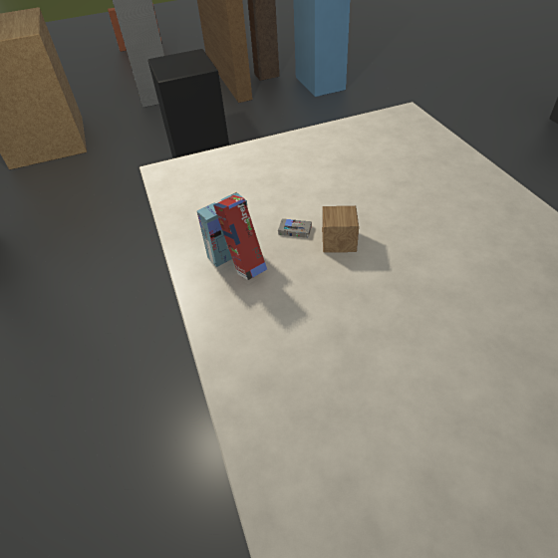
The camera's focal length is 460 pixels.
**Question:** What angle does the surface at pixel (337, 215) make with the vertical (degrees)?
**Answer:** approximately 90 deg

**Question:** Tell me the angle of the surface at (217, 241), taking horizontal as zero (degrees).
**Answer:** approximately 90 deg

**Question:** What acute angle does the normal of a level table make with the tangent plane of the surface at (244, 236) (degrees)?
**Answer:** approximately 20 deg

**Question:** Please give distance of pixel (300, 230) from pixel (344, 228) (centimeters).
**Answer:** approximately 10.5 centimeters

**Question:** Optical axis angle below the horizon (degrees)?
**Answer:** approximately 46 deg

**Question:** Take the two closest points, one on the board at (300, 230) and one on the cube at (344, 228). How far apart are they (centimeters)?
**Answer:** approximately 2.3 centimeters

